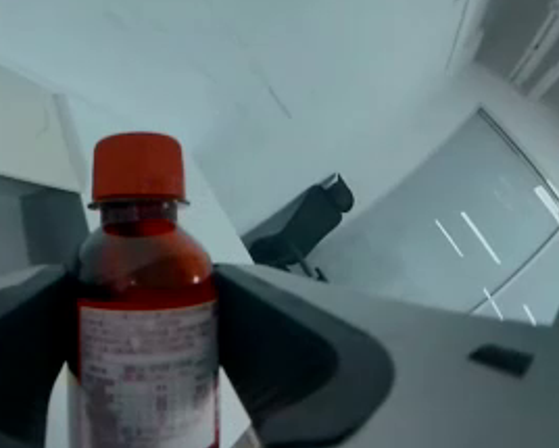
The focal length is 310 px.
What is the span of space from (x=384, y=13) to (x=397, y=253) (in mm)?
2055

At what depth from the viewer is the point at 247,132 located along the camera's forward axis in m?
0.93

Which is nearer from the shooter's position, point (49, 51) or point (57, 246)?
point (57, 246)

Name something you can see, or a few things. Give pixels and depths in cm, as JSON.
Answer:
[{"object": "small bottle", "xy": [147, 317], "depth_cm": 8.1}]

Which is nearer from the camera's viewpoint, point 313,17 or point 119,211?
point 119,211

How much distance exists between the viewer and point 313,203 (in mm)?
2324

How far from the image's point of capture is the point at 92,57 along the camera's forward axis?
0.37 metres

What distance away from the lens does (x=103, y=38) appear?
1.154 feet

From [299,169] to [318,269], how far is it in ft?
4.19

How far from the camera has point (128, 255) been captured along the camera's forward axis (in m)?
0.09

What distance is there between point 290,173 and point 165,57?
1.19 metres

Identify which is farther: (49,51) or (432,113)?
(432,113)

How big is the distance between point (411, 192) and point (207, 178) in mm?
2031

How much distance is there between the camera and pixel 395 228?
2.66 m

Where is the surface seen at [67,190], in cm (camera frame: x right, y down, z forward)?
(-17.8, -2.0, 23.2)

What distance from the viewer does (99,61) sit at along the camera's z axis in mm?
383

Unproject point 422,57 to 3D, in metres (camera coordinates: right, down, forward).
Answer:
(0.711, -0.698, 1.397)

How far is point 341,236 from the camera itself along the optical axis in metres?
2.77
